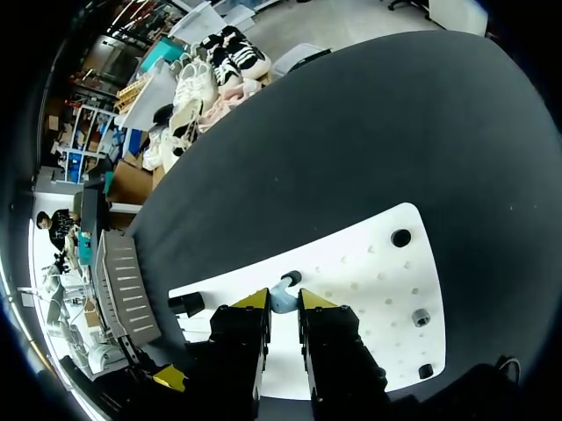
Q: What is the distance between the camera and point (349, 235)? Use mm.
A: 119 mm from the camera.
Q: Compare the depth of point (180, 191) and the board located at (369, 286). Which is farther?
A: Farther: point (180, 191)
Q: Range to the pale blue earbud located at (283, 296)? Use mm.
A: 93 mm from the camera.
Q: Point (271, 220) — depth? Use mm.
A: Its depth is about 154 mm.
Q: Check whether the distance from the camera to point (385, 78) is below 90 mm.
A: nope
